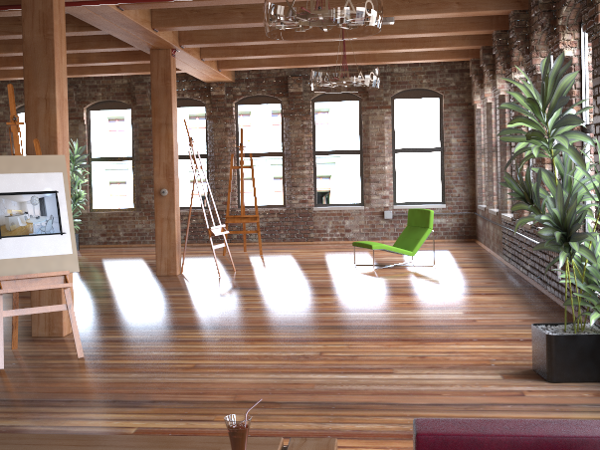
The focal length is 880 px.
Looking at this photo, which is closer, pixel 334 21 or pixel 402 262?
pixel 334 21

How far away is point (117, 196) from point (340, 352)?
1113 cm

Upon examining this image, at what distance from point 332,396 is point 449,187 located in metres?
11.4

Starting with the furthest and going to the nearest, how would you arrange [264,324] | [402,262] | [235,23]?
[402,262], [235,23], [264,324]

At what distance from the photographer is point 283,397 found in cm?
546

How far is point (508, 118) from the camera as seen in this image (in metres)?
12.8

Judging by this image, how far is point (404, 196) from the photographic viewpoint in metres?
16.6

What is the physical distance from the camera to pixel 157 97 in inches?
466

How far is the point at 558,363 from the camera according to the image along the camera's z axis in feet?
18.7

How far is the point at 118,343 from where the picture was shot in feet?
23.8

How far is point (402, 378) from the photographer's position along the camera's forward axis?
5.90 m

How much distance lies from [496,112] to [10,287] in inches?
379

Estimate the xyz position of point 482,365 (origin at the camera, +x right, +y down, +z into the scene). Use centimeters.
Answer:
(126, 97, 624)

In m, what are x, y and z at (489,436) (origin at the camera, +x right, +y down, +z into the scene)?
(0.56, 0.62, 2.66)

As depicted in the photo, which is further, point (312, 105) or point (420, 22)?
point (312, 105)

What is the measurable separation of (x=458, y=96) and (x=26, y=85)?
33.6 ft

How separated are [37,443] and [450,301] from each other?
687cm

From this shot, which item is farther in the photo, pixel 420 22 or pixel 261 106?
pixel 261 106

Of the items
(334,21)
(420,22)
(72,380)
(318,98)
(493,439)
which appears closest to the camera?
(493,439)

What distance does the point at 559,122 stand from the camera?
553cm

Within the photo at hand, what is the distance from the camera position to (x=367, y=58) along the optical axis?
569 inches

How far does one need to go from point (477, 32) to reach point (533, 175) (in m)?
2.39

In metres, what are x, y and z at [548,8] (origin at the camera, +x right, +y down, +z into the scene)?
(2.38, -2.08, 8.49)
